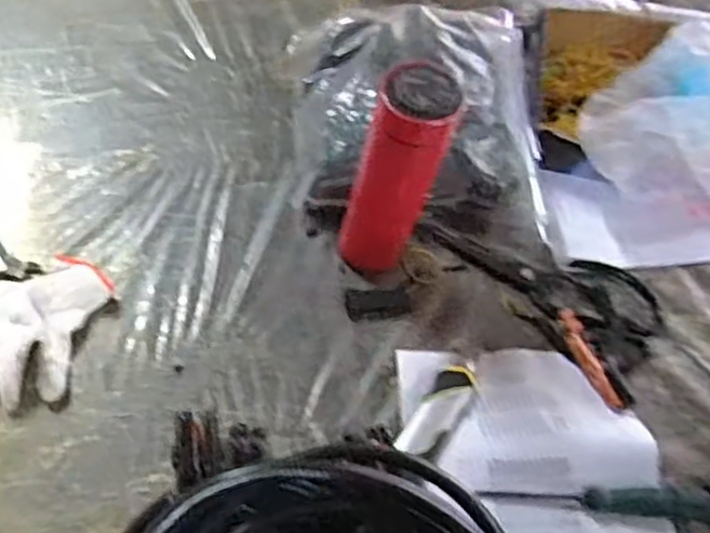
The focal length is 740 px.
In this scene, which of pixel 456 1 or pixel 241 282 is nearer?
pixel 241 282

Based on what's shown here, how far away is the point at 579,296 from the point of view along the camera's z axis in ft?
2.583

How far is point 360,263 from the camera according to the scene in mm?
759

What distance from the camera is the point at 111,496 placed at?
0.610 meters

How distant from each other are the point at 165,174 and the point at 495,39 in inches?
15.91

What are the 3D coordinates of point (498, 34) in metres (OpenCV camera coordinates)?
(0.154, -0.266, 0.895)

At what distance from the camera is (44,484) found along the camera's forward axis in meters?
0.604

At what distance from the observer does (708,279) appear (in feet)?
2.760

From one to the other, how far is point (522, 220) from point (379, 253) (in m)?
0.152

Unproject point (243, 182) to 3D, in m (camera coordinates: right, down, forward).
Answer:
(-0.125, -0.093, 0.801)

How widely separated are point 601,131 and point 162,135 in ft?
1.466

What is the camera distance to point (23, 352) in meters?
0.614

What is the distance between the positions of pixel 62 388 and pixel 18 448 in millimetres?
65

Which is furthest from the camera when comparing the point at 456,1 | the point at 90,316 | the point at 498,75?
the point at 456,1

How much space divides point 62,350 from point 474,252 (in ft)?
1.389

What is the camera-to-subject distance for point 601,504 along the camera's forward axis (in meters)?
0.692

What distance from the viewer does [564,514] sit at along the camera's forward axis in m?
0.684

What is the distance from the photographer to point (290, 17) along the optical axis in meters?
0.926

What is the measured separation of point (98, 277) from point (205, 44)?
36.1cm

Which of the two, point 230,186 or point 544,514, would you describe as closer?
point 544,514

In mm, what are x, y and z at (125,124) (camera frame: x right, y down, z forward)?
(-262, -163, 805)

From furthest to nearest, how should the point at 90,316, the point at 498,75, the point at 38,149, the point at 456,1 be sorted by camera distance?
the point at 456,1
the point at 498,75
the point at 38,149
the point at 90,316

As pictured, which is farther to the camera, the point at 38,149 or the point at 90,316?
the point at 38,149
